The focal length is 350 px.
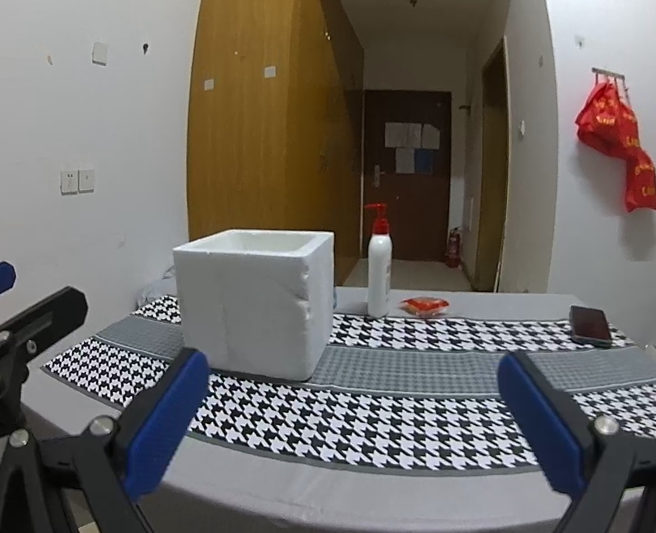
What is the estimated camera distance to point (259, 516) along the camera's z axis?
21.9 cm

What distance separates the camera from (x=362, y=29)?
9.822ft

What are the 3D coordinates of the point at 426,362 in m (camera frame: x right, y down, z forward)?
(0.134, 0.133, 0.452)

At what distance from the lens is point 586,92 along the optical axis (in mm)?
1082

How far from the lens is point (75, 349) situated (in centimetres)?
44.0

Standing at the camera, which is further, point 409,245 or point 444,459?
point 409,245

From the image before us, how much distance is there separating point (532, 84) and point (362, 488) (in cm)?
193.9

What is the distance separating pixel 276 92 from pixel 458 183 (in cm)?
285.0

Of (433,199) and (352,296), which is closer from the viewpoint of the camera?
(352,296)

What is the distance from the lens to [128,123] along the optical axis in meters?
1.25

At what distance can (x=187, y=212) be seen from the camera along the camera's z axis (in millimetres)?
1791

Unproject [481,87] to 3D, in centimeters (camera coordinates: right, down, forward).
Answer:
(136.9, -161.9, 261.5)

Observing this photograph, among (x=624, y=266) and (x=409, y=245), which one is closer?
(x=624, y=266)

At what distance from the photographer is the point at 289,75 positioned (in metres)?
1.51

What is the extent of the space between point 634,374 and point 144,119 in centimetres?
183.7

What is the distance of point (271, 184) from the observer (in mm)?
1647

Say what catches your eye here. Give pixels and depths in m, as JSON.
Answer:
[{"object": "houndstooth cloth", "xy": [380, 433], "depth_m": 0.317}, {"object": "phone", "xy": [590, 325], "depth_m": 0.479}, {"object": "table", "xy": [352, 495], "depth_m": 0.239}, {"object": "pump bottle", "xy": [379, 274], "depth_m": 0.588}]

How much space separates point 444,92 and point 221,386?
408.5cm
